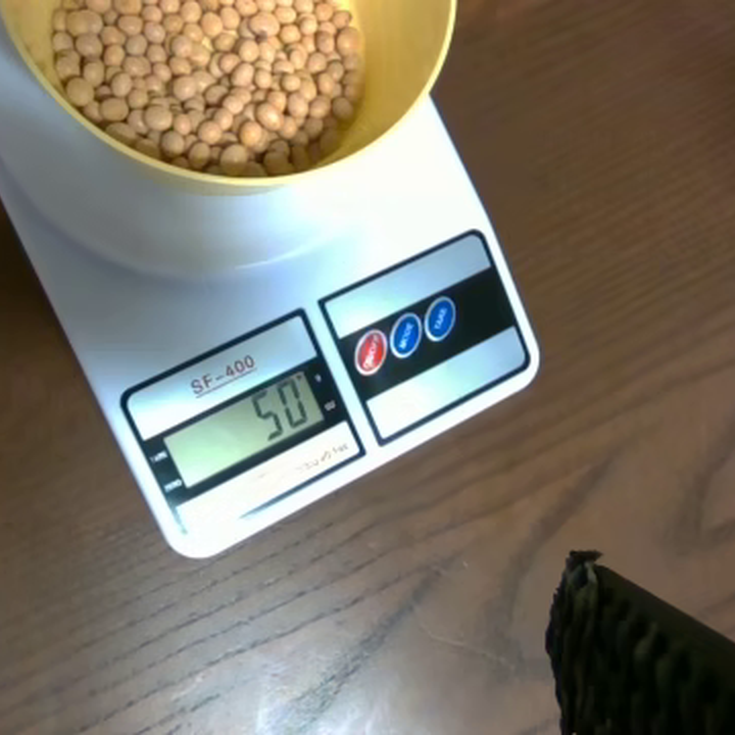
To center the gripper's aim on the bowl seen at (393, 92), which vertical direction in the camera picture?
up
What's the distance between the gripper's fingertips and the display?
about 12.9 cm
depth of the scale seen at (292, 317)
about 22.5 cm
